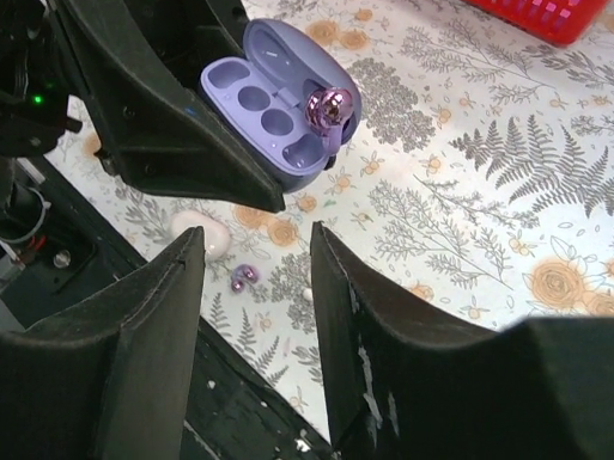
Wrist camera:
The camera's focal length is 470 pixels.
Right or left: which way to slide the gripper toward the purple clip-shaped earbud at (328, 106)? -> right
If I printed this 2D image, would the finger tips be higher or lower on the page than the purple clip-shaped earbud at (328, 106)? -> lower
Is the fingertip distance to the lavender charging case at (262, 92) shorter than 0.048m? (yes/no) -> no
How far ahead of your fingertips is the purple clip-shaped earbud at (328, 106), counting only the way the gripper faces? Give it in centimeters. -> 4.5
